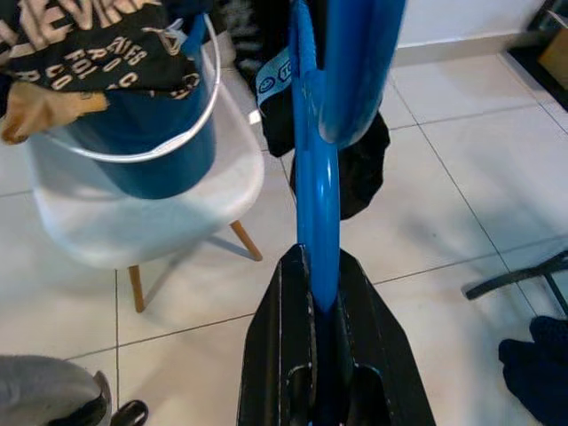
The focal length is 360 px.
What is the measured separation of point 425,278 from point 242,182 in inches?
23.10

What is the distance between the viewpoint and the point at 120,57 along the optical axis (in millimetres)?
421

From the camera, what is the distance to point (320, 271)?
0.078 metres

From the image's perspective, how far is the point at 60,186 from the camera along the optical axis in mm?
662

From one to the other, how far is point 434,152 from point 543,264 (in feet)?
1.544

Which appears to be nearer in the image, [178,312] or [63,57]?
[63,57]

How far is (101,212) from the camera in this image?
2.120ft

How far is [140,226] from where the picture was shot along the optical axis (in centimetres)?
64.0

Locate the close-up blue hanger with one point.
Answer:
[319, 203]

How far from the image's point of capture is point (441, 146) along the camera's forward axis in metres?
1.181

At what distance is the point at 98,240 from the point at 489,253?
3.195 ft

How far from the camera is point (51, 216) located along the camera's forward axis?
0.628m

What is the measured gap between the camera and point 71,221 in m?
0.629

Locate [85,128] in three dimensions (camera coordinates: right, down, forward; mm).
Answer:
(-279, -111, 497)

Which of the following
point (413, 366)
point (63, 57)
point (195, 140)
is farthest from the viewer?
point (195, 140)

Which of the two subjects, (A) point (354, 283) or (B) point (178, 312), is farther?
(B) point (178, 312)

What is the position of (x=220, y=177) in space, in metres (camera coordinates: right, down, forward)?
(-0.124, -0.057, 0.692)

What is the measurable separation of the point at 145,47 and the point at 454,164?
101.7 centimetres
